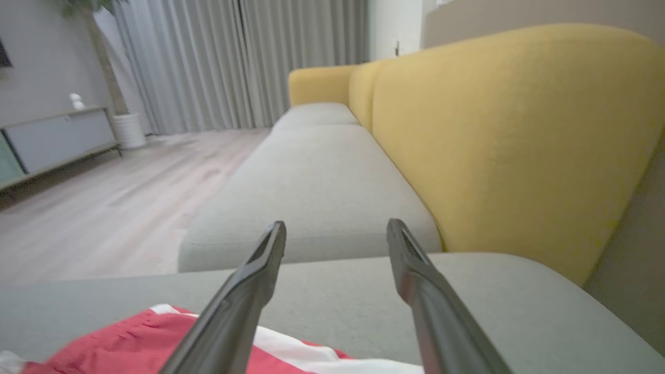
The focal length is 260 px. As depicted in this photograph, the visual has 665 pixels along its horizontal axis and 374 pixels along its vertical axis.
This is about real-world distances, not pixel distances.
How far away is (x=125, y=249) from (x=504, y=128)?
138.0 cm

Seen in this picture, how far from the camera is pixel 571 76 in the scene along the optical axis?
34.6cm

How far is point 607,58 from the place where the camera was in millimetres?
341

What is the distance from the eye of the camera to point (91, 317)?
293 millimetres

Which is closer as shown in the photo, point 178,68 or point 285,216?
point 285,216

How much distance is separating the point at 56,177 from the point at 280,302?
9.517ft

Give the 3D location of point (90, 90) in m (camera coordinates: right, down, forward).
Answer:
(-2.449, -1.193, 2.476)

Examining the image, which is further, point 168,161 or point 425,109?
point 168,161

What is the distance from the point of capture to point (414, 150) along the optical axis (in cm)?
72.9

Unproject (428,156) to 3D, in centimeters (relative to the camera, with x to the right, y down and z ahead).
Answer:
(23.4, -12.6, 62.7)

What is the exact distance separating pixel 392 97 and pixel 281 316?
36.84 inches

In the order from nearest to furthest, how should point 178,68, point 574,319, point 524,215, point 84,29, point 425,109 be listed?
point 574,319 → point 524,215 → point 425,109 → point 84,29 → point 178,68

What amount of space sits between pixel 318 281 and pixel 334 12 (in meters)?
3.486

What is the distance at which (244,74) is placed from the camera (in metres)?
3.160

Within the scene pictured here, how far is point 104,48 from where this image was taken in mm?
2413

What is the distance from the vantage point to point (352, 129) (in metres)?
1.281

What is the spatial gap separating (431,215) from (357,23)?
3.217m

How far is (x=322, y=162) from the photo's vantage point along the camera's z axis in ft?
2.577

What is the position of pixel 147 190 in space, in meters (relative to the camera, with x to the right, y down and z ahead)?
(-1.222, -0.116, 1.664)

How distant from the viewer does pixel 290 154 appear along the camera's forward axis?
88.6cm

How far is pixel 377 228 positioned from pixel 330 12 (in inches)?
130.56

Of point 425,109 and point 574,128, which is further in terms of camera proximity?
point 425,109

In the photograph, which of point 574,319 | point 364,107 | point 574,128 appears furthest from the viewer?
point 364,107
